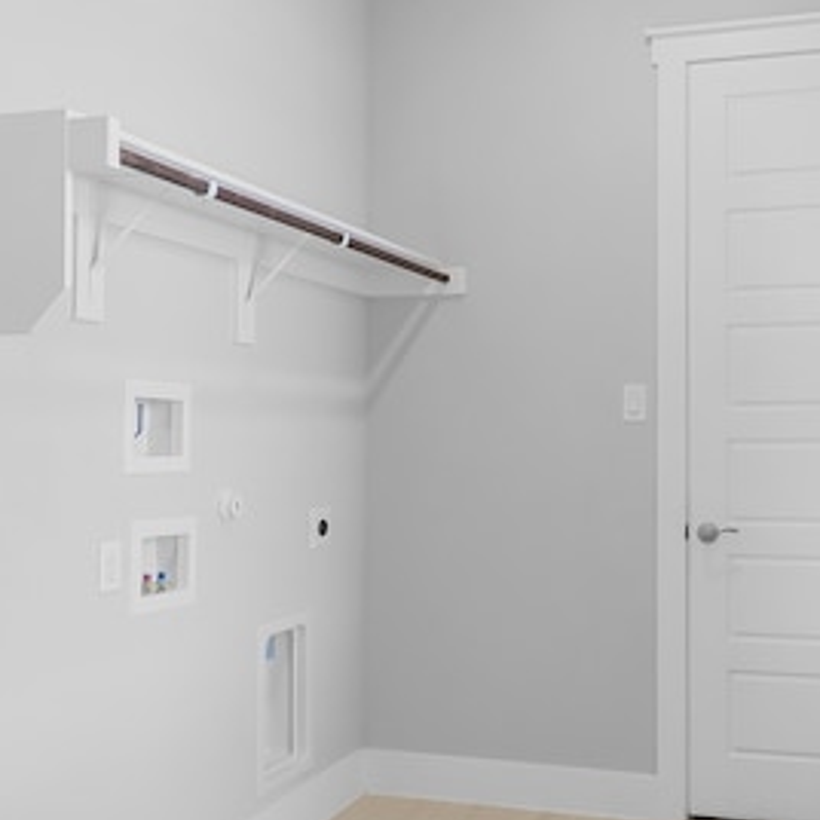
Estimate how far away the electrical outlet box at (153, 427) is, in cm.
261.1
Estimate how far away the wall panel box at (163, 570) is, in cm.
263.5
